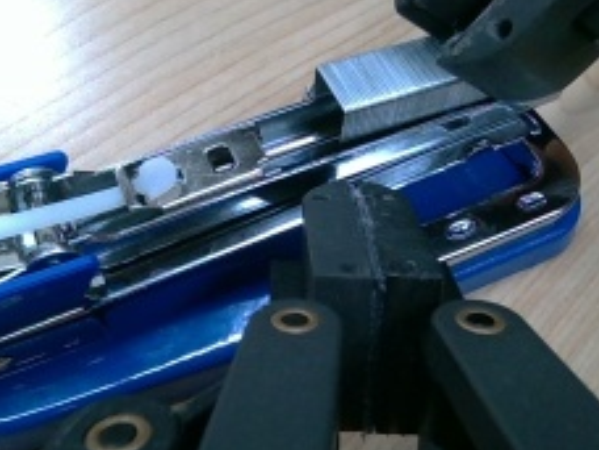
| deeper object, point (x=45, y=361) vs point (x=198, y=80) | point (x=198, y=80) |
| point (x=285, y=159) range from camera | 0.103 m |
| the white pusher near (x=156, y=180) distance to camera | 0.095 m |
| depth reading for point (x=355, y=311) | 0.062 m |
| distance to point (x=592, y=148) minus distance to point (x=166, y=169) | 0.052 m |
| camera depth of point (x=90, y=232) | 0.092 m |
| point (x=45, y=361) ↔ the white pusher near (x=156, y=180) distance | 0.038 m |
